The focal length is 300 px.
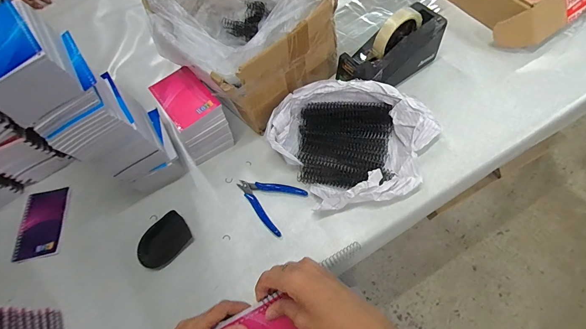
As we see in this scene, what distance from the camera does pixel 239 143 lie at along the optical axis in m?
0.587

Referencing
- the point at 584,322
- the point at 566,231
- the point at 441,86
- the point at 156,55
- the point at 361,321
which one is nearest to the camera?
the point at 361,321

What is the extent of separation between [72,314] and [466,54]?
0.846 metres

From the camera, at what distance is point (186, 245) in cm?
50.6

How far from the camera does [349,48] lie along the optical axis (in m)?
0.669

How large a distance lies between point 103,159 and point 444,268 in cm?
125.7

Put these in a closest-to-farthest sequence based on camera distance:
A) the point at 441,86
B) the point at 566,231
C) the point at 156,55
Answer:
the point at 441,86 → the point at 156,55 → the point at 566,231

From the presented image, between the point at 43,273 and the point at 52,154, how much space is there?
218 millimetres

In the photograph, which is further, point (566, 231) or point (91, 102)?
point (566, 231)

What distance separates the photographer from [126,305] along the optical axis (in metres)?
0.476

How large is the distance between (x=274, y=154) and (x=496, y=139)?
38.5 cm

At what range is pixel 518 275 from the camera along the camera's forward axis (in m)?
1.166

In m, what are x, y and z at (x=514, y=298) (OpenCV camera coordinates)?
(0.850, 0.513, 1.135)

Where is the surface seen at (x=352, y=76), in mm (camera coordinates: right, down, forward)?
(104, -154, 537)

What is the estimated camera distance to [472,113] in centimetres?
55.5

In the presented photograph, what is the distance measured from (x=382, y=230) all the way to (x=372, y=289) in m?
0.874

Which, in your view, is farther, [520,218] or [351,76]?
[520,218]

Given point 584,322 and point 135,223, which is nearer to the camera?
point 135,223

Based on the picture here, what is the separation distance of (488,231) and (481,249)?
85 mm

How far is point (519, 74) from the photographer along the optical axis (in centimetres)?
57.8

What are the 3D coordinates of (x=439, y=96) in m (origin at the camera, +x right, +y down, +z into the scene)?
(0.279, -0.128, 0.580)

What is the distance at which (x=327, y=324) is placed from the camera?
30.4 centimetres

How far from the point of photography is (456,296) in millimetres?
1167
